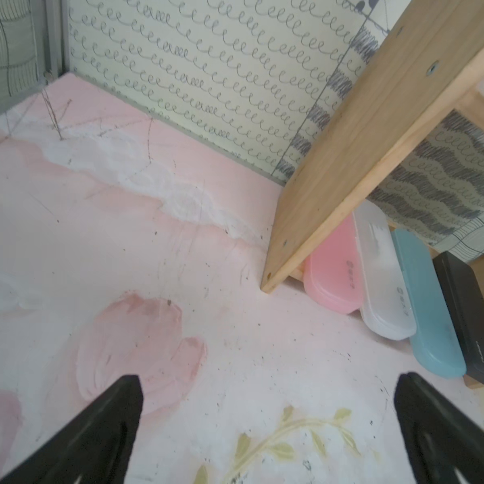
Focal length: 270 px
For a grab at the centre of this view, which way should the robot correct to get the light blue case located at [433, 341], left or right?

Right.

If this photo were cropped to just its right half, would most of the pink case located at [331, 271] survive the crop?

Yes.

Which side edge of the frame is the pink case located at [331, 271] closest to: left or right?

Right.

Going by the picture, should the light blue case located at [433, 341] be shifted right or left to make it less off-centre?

Left.

